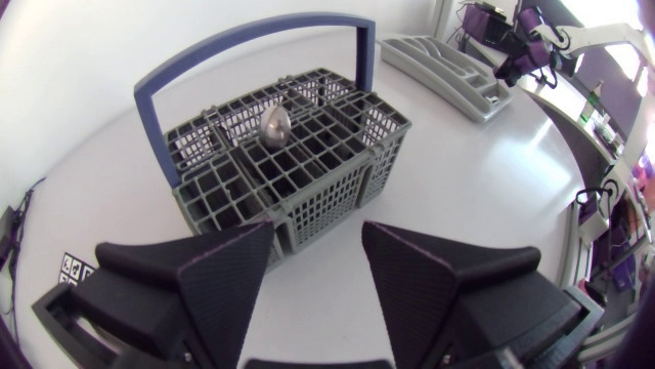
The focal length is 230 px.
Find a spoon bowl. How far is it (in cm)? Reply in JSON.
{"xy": [274, 123], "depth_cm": 17.8}
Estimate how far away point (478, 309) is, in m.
0.03
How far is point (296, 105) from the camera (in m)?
0.23
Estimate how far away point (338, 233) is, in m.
0.27
